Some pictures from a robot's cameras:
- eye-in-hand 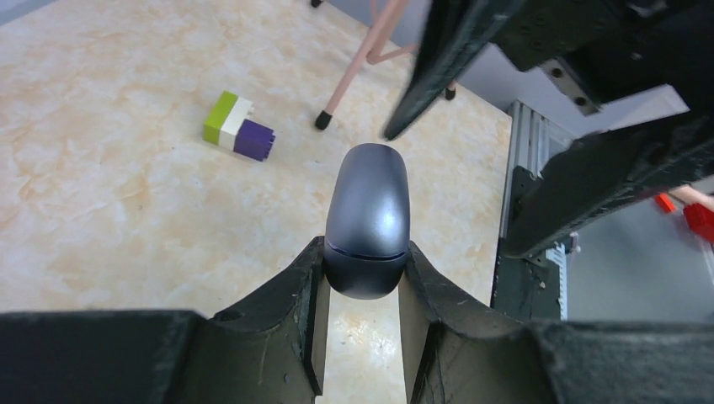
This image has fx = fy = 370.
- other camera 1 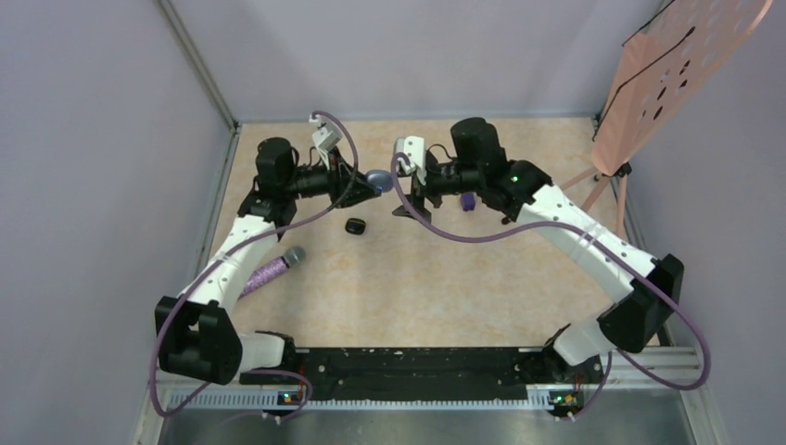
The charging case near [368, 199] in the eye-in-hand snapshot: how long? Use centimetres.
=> 5.4 centimetres
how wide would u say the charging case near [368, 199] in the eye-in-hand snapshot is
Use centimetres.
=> 2.7 centimetres
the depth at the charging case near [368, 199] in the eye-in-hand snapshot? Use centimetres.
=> 11.2 centimetres
